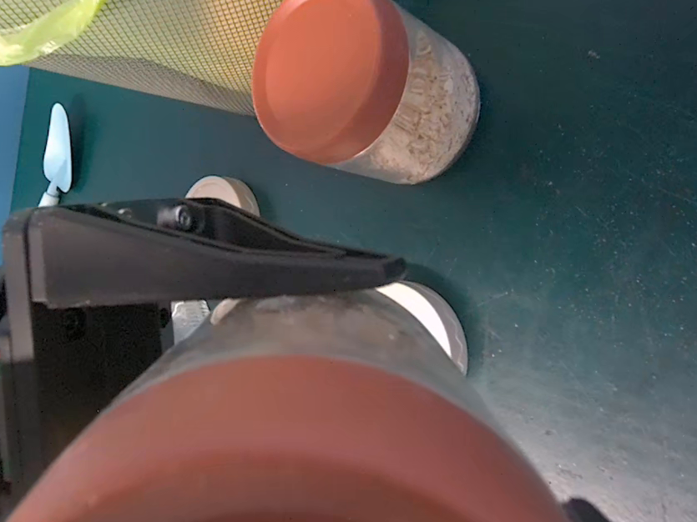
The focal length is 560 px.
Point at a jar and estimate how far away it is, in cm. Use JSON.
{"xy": [366, 92], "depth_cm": 24.7}
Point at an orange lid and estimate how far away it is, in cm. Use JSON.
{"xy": [332, 50], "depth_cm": 26.1}
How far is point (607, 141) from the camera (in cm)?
27.9
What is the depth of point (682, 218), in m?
0.256
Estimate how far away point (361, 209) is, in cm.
37.4
